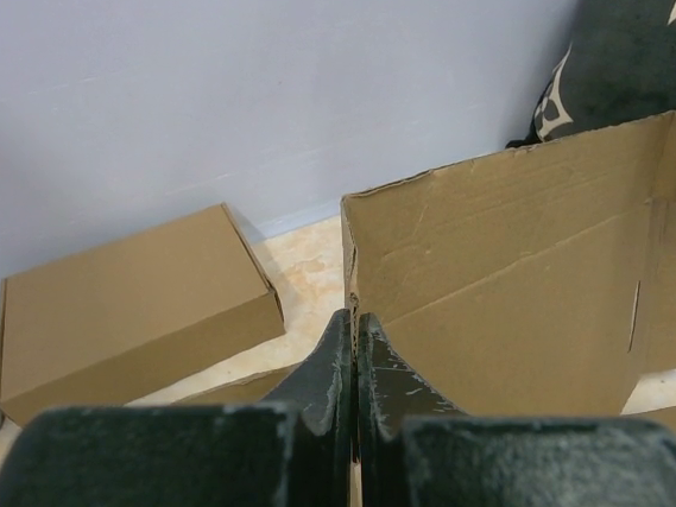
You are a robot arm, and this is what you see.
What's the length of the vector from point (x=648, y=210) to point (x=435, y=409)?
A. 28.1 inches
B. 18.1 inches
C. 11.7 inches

C

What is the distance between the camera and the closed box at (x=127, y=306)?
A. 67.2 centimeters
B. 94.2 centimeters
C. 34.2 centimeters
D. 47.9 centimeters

D

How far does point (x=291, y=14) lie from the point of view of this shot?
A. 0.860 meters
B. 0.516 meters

B

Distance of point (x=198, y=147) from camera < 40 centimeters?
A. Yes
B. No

B

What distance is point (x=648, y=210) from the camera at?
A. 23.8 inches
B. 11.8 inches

B

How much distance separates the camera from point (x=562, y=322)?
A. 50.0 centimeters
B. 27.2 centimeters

B

